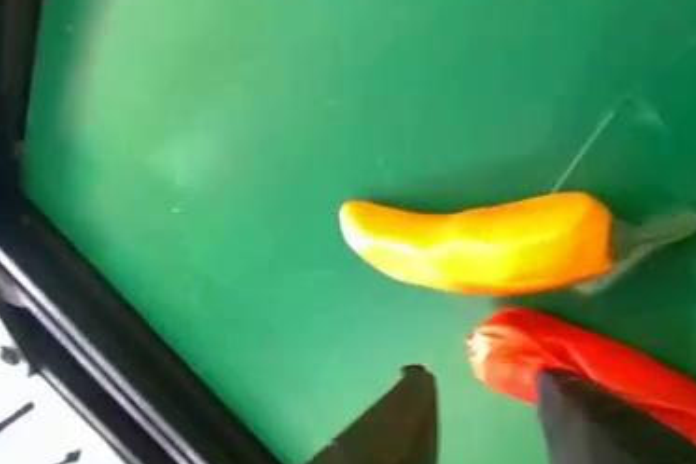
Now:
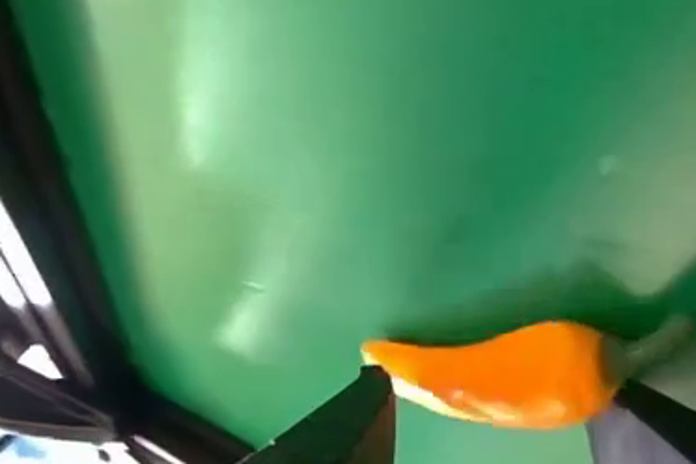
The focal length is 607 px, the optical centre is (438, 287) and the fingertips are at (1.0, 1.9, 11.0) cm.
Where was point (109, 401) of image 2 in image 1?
out of view
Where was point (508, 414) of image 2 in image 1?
[479, 277]
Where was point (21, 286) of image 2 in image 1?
out of view
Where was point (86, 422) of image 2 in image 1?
out of view
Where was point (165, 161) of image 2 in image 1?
out of view
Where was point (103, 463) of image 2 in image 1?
out of view
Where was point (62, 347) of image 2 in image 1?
out of view
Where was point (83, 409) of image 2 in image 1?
out of view
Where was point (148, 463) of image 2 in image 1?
out of view
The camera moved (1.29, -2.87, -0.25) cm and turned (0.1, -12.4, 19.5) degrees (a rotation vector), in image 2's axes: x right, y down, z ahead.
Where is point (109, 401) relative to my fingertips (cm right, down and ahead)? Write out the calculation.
In image 1: out of view, so can't triangulate
Depth ~ 20.5 cm
Right of the camera = (x - centre x) * depth / focal length = (109 - 438) * 20.5 / 607 = -11.1 cm
Down from the camera = (y - centre y) * depth / focal length = (401 - 287) * 20.5 / 607 = 3.9 cm
From the fingertips = (right, down, depth) - fingertips = (-11.1, 3.9, 20.5) - (1.0, 1.9, 11.0) = (-12.1, 2.0, 9.5) cm
If I closed now, would that point be between the fingertips? no
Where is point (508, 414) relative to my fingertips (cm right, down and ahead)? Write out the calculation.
In image 1: (479, 277)
Lens distortion: small
With the camera's turn undone = (479, 277) rotated by (-0.1, 12.4, -19.5) degrees = (607, 241)
Parallax in y = 241 - 414 = -173 px
Pixels from centre = 241 - 287 = -46 px
Depth = (focal length * move down - pixels from centre * move ahead) / parallax = (607 * (-2.87) - (-46) * (-0.25)) / (-173) = (-1742.09 - 11.5) / (-173) = -1753.59 / (-173) = 10.1 cm
Right of the camera = (x - centre x) * depth / focal length = (508 - 438) * 10.1 / 607 = 1.2 cm
Down from the camera = (y - centre y) * depth / focal length = (414 - 287) * 10.1 / 607 = 2.1 cm
From the fingertips = (right, down, depth) - fingertips = (1.2, 2.1, 10.1) - (1.0, 1.9, 11.0) = (0.2, 0.2, -0.9) cm
If I closed now, would that point be between the fingertips? yes
